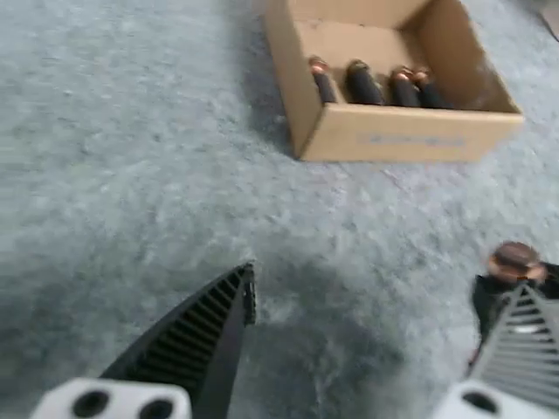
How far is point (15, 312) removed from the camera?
0.601ft

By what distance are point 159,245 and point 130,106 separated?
0.333 ft

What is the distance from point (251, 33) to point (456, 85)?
6.90 inches

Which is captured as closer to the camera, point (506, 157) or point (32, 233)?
point (32, 233)

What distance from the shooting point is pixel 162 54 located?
28.7 centimetres

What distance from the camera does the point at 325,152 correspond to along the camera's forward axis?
0.265 m

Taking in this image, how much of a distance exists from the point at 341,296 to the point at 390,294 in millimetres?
33

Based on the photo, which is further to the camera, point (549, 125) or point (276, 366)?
point (549, 125)

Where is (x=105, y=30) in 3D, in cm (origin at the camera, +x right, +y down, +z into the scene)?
(-12.6, -12.9, 28.5)

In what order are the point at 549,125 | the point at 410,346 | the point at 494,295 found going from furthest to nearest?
1. the point at 549,125
2. the point at 410,346
3. the point at 494,295

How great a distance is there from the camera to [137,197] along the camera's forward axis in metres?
0.227

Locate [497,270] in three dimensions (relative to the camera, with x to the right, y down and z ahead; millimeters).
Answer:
(82, 23, 149)

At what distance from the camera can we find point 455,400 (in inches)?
2.65

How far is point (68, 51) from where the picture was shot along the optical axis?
0.267 m

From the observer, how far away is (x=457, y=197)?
290mm

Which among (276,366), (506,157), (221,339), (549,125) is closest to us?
(221,339)

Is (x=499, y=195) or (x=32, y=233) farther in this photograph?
(x=499, y=195)

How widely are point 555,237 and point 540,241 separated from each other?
17 millimetres

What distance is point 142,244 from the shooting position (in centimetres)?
21.4

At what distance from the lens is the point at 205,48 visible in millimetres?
302

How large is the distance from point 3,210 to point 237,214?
122 mm

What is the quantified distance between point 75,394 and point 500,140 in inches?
12.00

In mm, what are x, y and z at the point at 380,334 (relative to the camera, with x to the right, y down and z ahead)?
(57, 71, 223)
